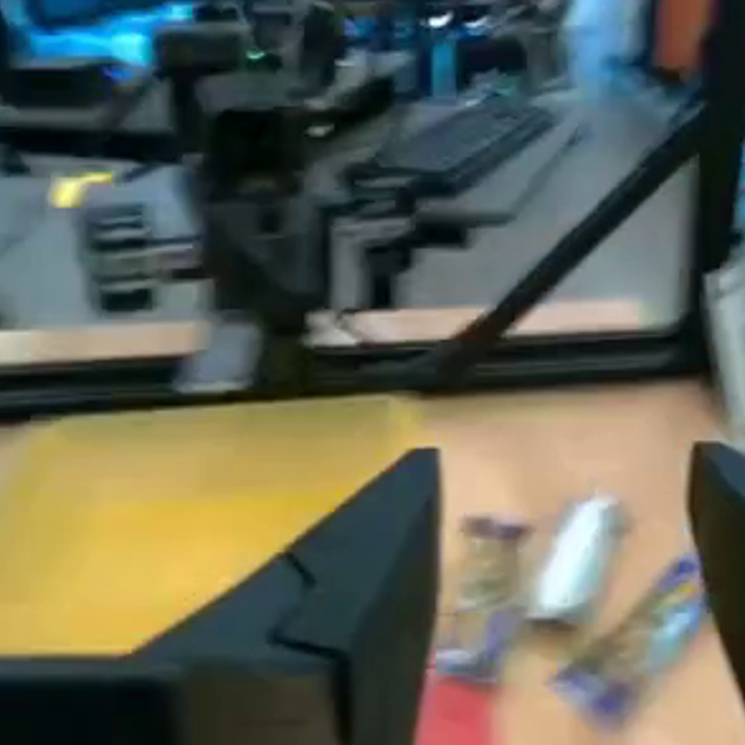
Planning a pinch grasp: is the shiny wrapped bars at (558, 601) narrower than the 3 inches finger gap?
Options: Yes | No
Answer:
Yes
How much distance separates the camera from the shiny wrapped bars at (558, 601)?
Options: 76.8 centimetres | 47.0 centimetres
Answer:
47.0 centimetres
